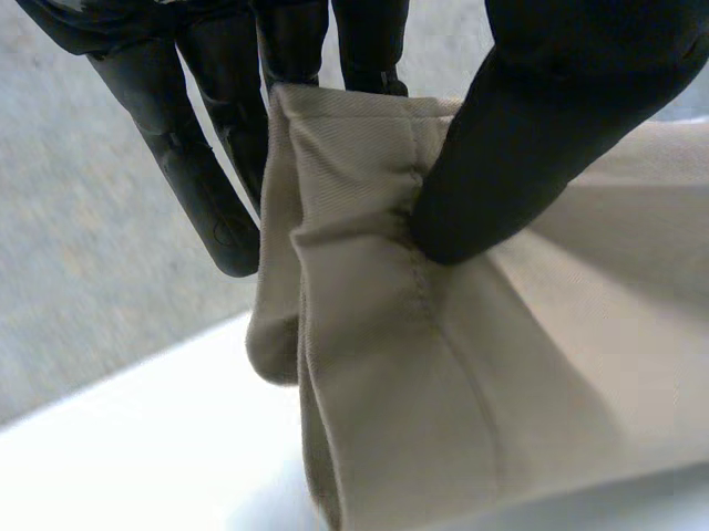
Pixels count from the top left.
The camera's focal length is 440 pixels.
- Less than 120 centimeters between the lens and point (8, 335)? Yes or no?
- Yes.
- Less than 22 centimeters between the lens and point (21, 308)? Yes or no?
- No.
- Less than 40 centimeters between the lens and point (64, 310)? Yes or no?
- No.
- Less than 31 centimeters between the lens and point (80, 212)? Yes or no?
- No.
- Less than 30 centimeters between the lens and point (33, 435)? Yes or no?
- No.
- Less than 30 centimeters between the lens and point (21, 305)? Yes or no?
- No.
